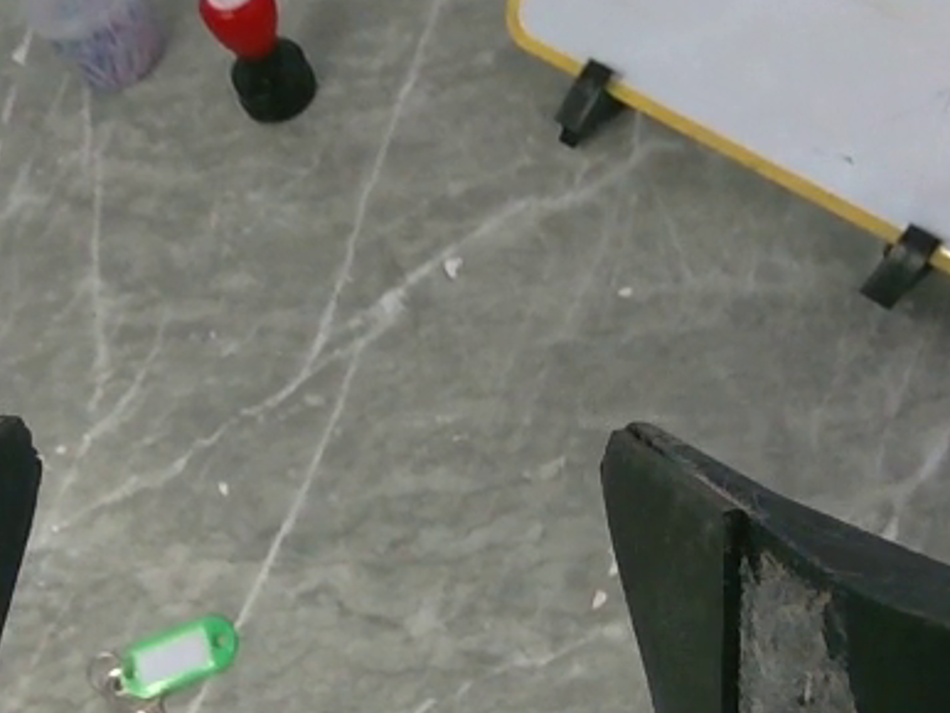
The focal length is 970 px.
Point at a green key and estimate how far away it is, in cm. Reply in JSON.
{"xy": [193, 652], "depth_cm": 38.6}
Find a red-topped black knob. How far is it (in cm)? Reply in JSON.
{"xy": [274, 79], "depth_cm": 48.5}
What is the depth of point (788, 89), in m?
0.388
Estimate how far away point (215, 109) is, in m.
0.515
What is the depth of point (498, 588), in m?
0.371
